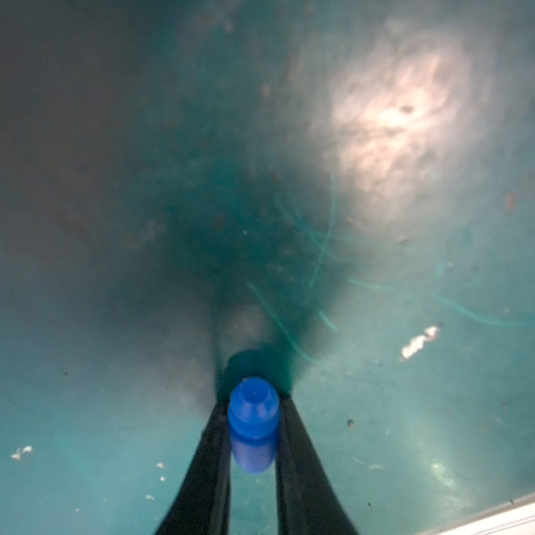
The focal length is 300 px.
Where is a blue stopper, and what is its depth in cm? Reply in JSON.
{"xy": [253, 405], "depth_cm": 7.9}
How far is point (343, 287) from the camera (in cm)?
6.9
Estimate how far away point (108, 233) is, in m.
0.062
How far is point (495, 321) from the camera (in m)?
0.075
